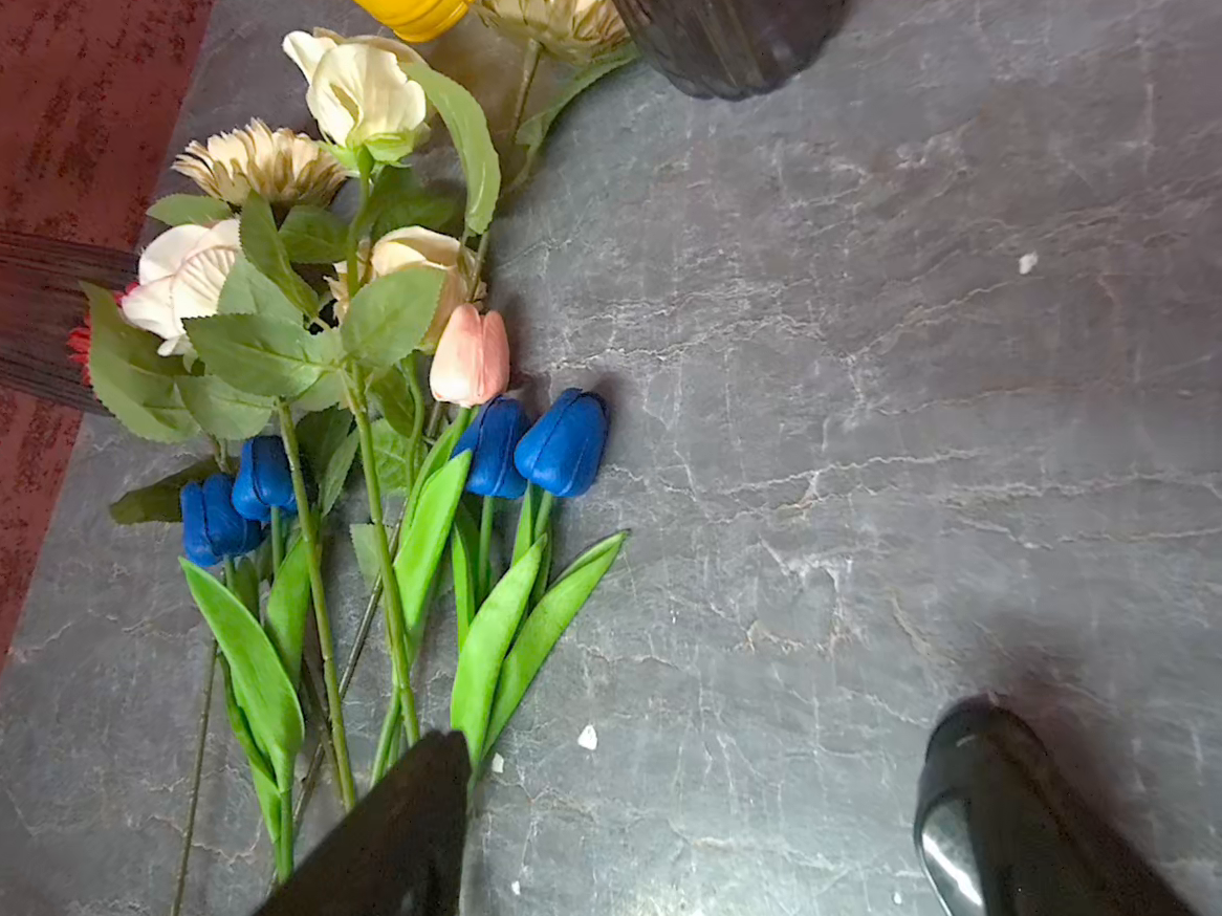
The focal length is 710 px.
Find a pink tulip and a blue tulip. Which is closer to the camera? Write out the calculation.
Pink tulip: pixel (472, 357), depth ≈ 32.9 cm
Blue tulip: pixel (563, 445), depth ≈ 29.4 cm
Comparison: 29.4 < 32.9
Closer to the camera: blue tulip
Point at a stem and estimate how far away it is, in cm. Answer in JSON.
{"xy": [325, 633], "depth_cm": 34.3}
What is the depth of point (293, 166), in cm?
41.4
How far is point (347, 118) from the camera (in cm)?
35.4
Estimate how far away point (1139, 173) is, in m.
0.242
